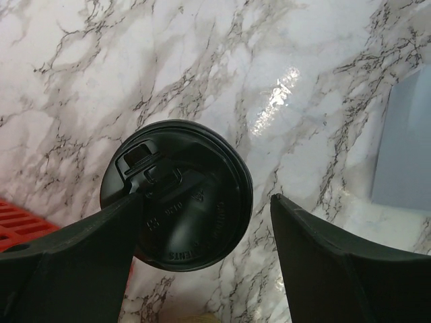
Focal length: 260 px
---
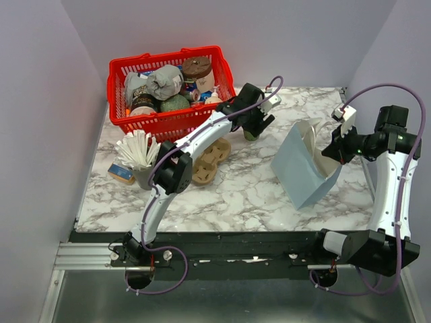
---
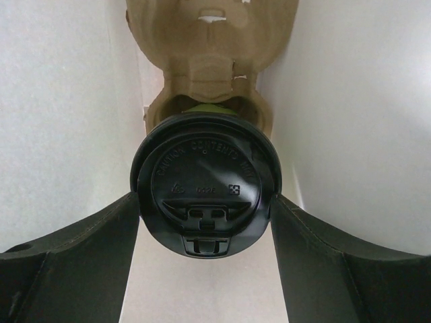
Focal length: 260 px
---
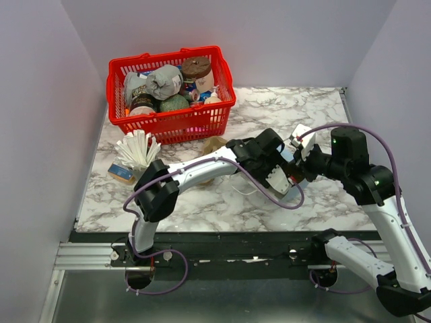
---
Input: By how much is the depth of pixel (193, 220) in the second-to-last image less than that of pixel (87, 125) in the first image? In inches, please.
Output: 5.2 inches.
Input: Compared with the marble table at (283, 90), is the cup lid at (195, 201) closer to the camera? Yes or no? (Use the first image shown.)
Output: Yes.
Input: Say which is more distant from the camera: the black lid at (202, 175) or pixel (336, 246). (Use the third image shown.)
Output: The black lid at (202, 175).
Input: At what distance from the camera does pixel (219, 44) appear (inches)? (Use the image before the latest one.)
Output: Approx. 6.9 inches.
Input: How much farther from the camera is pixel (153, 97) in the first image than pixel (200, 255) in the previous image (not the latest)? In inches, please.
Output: 4.7 inches.
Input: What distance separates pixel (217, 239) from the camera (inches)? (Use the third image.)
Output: Approx. 5.7 inches.
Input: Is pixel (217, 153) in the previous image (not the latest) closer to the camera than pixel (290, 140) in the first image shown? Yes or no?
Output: Yes.
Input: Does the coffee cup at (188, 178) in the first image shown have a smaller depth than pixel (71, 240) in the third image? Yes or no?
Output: No.
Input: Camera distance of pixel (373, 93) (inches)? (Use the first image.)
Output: Approx. 9.6 inches.
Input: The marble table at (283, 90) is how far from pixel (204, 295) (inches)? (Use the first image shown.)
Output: Approx. 8.6 inches.
